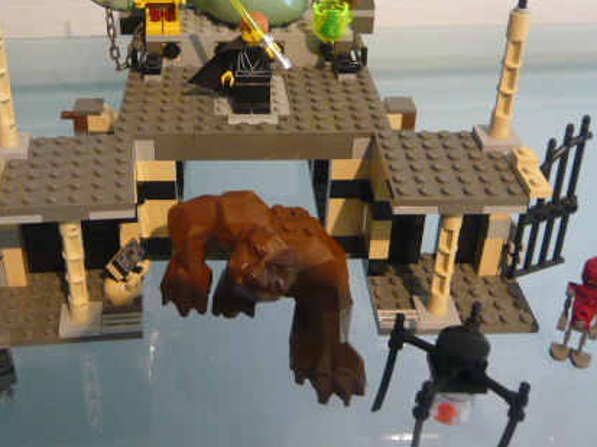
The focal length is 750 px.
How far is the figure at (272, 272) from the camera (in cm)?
28.5
